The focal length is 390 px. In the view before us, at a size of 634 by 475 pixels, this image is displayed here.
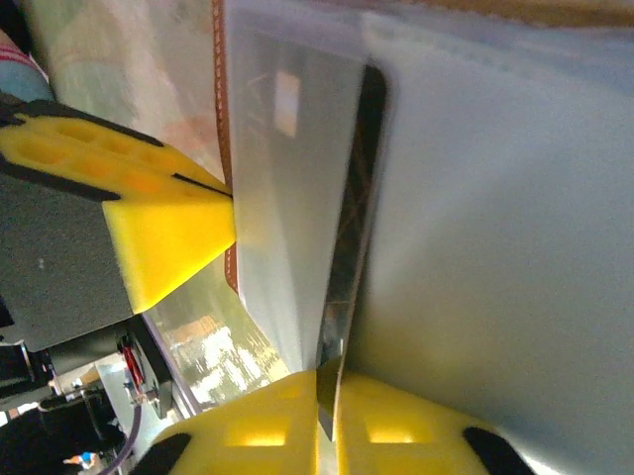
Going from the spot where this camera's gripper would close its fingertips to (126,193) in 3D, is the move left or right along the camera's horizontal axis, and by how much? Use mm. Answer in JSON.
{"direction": "left", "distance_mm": 52}

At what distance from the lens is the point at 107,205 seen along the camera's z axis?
0.301ft

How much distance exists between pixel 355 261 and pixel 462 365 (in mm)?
29

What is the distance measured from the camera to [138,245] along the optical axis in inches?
3.91

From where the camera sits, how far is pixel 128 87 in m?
0.19

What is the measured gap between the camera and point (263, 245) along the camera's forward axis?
4.24 inches

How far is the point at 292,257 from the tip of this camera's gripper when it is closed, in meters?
0.03

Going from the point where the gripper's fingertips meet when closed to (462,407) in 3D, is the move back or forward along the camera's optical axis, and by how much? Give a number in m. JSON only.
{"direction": "back", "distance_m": 0.017}

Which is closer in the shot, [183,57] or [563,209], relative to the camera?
[563,209]

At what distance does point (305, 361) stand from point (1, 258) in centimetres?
7.9

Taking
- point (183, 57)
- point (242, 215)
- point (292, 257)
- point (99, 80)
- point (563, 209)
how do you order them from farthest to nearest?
point (99, 80) → point (183, 57) → point (242, 215) → point (292, 257) → point (563, 209)

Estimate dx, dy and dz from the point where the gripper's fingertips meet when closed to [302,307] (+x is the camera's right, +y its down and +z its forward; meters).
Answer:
(-0.006, -0.019, 0.002)

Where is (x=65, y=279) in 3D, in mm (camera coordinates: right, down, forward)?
(-66, 11, 99)

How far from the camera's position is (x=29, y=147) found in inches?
3.92

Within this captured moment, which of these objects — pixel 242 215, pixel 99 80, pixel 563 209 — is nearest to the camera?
pixel 563 209

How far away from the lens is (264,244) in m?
0.11

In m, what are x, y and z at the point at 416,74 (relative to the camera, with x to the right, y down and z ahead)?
(0.015, -0.026, 0.061)

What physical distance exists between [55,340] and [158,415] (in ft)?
0.83

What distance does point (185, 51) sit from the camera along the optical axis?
0.13 meters

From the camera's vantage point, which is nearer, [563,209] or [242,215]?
[563,209]

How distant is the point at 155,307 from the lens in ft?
0.90

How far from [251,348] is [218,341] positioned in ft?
0.12

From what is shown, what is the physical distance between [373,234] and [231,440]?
1.79 inches

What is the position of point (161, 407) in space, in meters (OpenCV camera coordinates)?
(-0.129, 0.138, 0.312)

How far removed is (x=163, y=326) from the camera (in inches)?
10.56

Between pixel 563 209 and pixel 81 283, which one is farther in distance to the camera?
pixel 81 283

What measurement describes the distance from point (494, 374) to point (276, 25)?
0.08 metres
